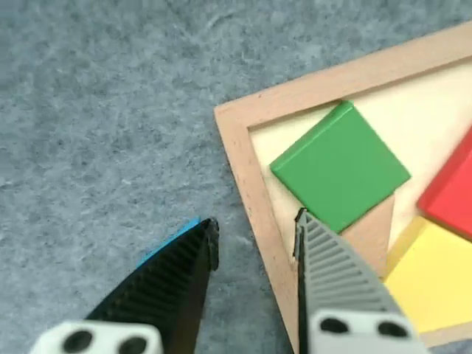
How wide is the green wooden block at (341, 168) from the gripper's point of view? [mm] 34 millimetres
